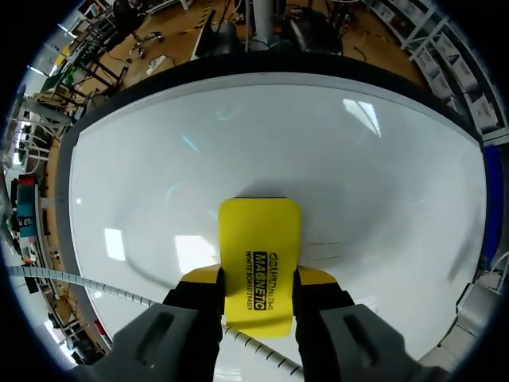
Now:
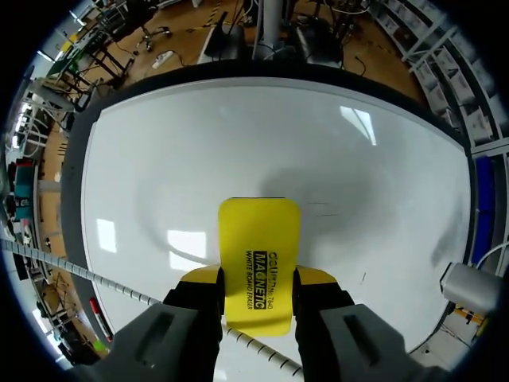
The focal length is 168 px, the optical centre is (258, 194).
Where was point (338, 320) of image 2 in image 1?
on the gripper
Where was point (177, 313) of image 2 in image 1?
on the gripper
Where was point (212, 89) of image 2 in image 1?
[182, 97]
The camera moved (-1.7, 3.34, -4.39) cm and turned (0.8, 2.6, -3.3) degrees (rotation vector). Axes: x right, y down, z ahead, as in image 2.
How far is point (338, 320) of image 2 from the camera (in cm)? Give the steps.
Match in image 1: it moves with the camera, so can't triangulate
Depth by eye ~ 4.7 cm
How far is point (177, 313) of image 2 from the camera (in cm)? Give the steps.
Match in image 1: it moves with the camera, so can't triangulate
Depth by eye ~ 5.2 cm
